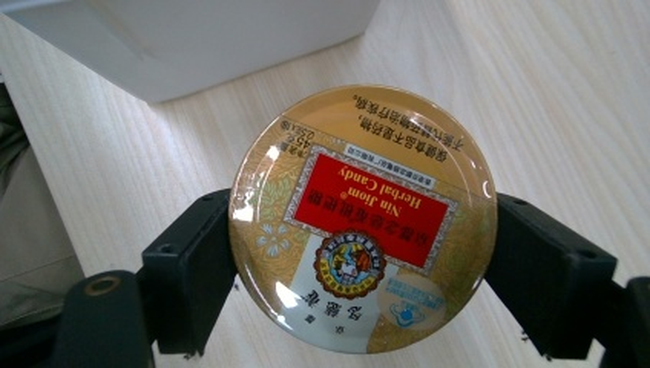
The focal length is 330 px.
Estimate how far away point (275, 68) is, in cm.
21.9
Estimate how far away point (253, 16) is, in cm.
14.9
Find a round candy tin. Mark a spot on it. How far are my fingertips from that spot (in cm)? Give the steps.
Where the fingertips would meet: at (350, 203), depth ≈ 11.2 cm
Round candy tin: at (364, 198), depth ≈ 8.2 cm
Forward = object depth - fingertip depth = 8.2 - 11.2 = -3.0 cm
Right of the fingertips ≈ 0.1 cm
Down from the fingertips ≈ -0.3 cm
Straight-line distance = √(forward² + right² + down²) = √((-3.0)² + 0.1² + (-0.3)²) = 3.0 cm
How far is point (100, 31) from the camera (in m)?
0.118
